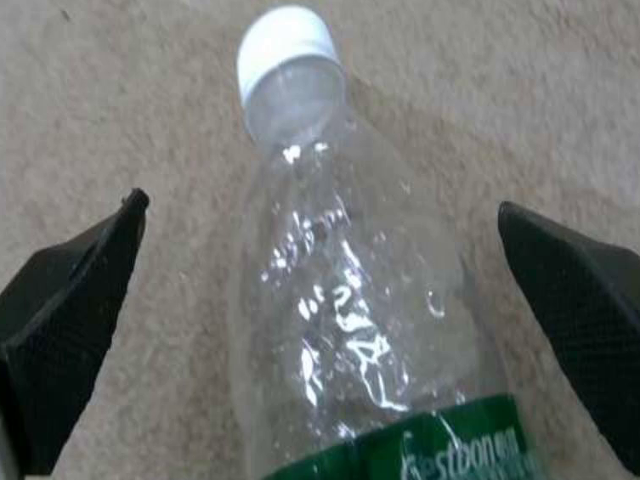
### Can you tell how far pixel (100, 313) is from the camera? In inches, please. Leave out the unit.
3.6

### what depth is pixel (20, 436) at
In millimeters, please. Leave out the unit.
67

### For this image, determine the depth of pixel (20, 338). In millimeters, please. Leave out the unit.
66

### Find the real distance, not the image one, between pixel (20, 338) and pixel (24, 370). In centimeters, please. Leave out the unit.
0.4

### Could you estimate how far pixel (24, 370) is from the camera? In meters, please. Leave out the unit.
0.066

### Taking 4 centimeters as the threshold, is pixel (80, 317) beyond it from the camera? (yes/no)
yes

